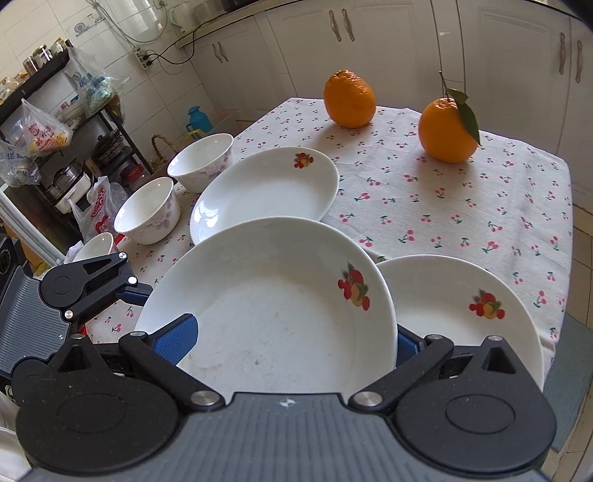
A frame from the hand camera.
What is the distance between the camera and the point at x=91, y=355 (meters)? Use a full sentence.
From where the picture was taken, the point at x=91, y=355 is about 0.066 m away.
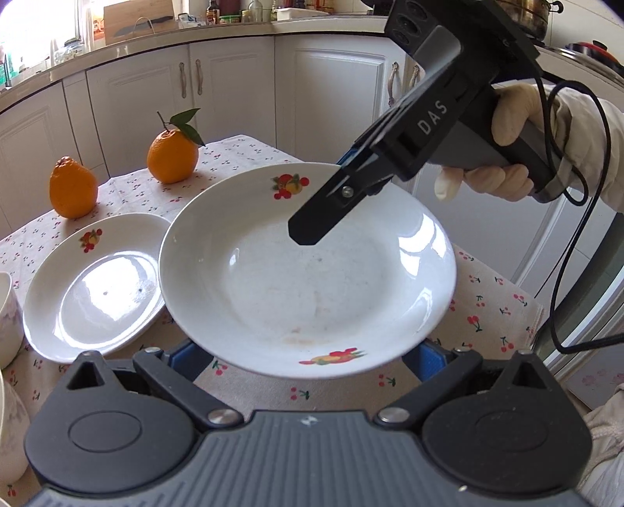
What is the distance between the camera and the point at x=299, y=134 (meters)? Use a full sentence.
From where the picture was taken, the point at x=299, y=134 is about 1.143 m away.
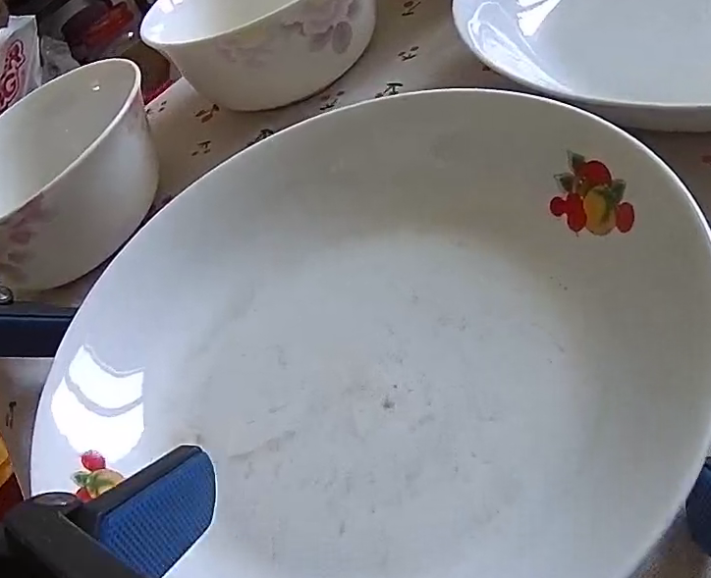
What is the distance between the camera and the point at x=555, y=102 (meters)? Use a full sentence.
From where the picture was taken, the point at x=555, y=102 is about 0.196 m away.
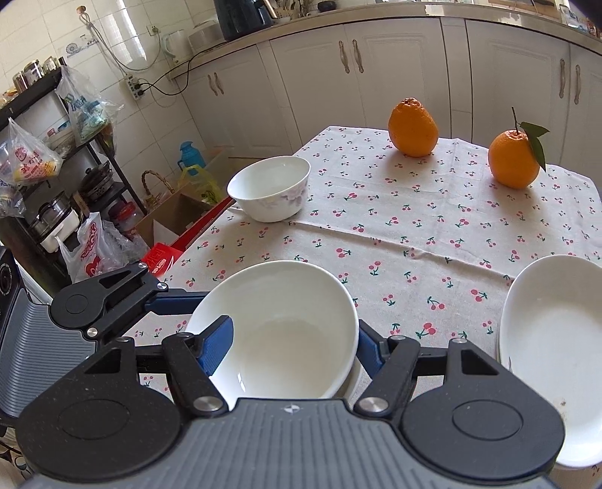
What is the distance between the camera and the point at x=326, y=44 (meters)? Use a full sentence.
From where the picture was taken, the point at x=326, y=44 is about 0.873 m away.
